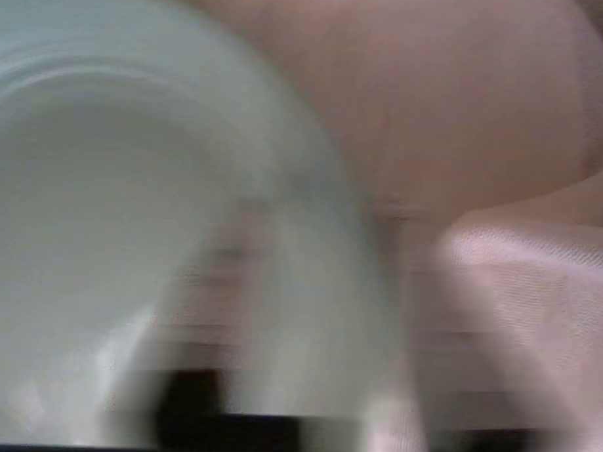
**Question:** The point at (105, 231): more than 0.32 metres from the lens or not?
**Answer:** no

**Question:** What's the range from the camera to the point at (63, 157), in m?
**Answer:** 0.141

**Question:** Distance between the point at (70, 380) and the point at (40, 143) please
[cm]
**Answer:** 8.3

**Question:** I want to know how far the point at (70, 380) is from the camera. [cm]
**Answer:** 14.4

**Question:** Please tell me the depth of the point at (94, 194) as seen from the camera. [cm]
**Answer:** 14.2

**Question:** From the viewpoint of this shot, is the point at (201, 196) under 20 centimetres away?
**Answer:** yes

